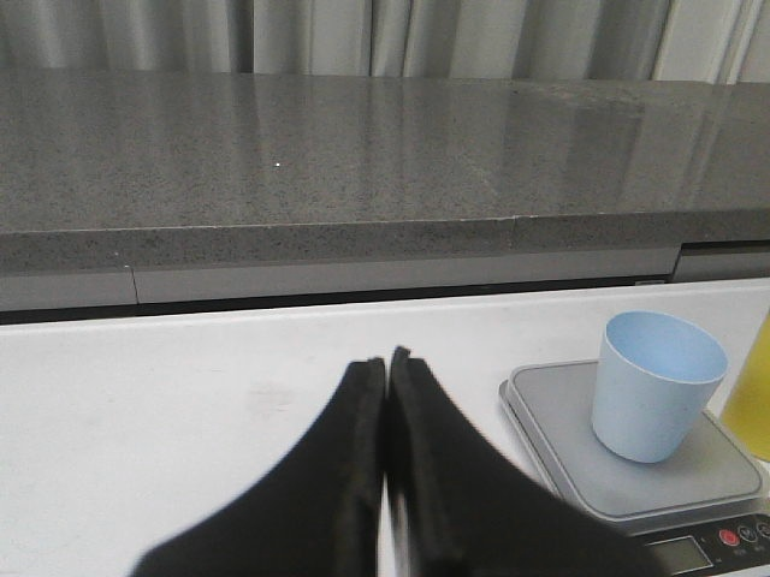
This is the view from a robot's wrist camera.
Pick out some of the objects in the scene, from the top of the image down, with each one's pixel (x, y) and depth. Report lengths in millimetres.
- light blue cup: [657, 373]; 405 mm
- gray digital kitchen scale: [703, 509]; 376 mm

